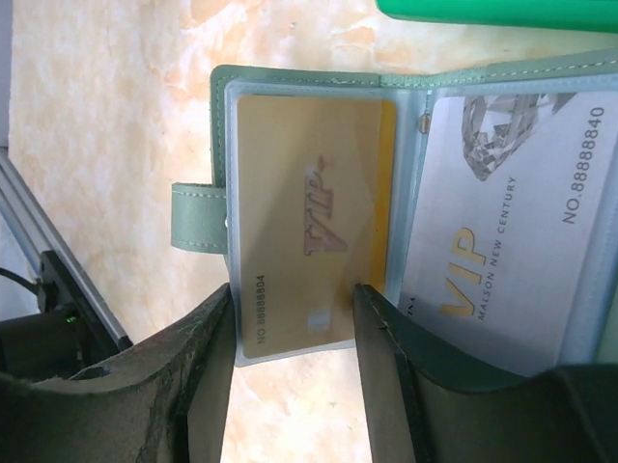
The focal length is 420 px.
Prompt: After rotating this photo by 180 degrees, is the gold card at (315, 142) to the right or left of the silver VIP credit card at (537, 153)?
Response: Right.

Prompt: From the viewpoint of someone facing the lens, which side is the gold card at (315, 142) on when compared to the silver VIP credit card at (537, 153), left or right?
Response: Right.

